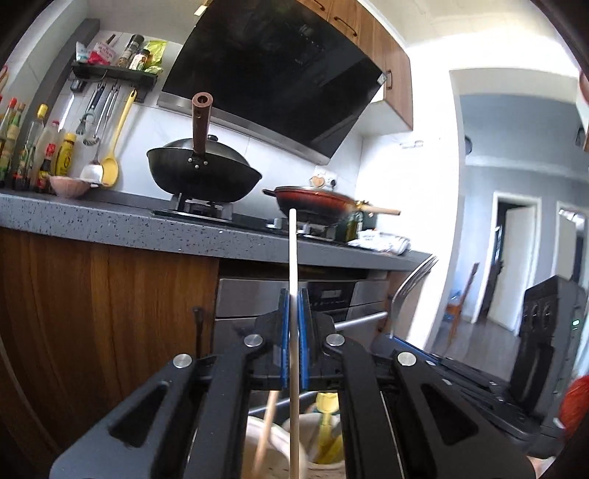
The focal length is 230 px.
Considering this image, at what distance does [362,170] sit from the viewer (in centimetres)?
139.4

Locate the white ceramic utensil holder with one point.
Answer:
(280,448)

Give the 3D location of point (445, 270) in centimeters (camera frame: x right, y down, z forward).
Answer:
(75.9, 14.1, 92.3)

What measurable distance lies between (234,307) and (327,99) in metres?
0.965

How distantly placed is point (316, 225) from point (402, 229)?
1.968 ft

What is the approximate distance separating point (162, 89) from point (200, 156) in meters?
0.486

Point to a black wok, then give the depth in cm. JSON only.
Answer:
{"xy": [203, 177], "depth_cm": 50.1}

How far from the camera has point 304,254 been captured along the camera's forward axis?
1.430ft

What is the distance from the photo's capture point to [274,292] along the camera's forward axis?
0.443m

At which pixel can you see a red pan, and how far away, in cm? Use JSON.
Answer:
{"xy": [313, 201], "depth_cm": 75.4}

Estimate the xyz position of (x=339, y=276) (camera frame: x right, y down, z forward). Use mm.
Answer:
(132, 94, 607)

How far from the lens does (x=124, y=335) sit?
0.885 ft

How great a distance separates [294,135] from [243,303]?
845 mm

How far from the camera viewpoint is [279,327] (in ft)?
0.289

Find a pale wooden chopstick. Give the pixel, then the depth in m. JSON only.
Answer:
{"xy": [293, 258], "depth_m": 0.146}

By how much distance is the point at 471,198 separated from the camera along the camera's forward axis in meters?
2.720

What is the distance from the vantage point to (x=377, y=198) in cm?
128.8

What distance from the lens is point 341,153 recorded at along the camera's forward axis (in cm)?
130.8

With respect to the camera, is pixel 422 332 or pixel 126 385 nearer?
pixel 126 385

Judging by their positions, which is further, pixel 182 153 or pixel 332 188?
pixel 332 188

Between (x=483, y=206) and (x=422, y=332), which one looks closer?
(x=422, y=332)
